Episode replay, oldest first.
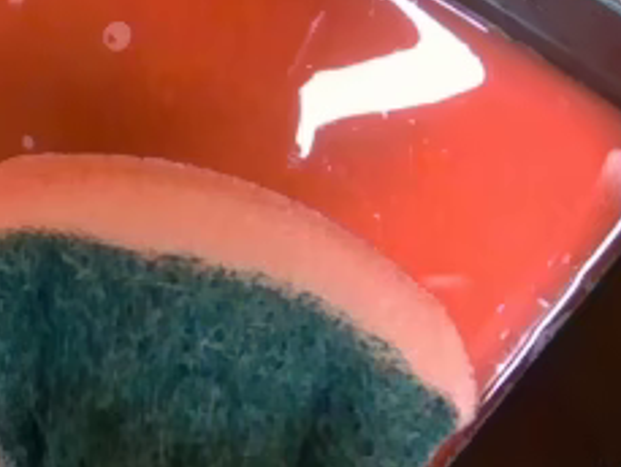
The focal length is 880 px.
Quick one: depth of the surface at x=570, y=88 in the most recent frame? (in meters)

0.187m

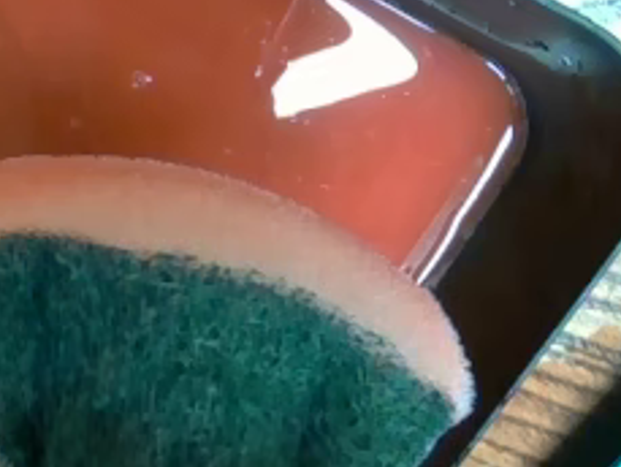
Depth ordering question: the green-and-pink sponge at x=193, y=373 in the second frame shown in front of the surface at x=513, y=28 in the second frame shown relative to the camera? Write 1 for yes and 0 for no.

1

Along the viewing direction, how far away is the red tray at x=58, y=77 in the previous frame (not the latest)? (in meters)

0.173m

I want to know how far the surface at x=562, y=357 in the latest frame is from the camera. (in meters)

0.212m

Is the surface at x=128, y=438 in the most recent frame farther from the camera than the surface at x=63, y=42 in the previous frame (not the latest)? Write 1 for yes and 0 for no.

0

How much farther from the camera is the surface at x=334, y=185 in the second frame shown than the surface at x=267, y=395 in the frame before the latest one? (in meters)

0.103m

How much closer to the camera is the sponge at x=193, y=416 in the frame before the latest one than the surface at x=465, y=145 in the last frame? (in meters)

0.108m

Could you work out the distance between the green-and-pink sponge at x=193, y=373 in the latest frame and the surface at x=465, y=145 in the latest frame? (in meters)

0.121m

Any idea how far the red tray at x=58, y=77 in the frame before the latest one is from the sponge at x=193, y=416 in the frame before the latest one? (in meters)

0.111m

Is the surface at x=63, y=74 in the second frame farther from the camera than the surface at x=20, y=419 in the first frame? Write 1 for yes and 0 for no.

1

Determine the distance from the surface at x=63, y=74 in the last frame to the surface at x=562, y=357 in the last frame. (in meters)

0.126m

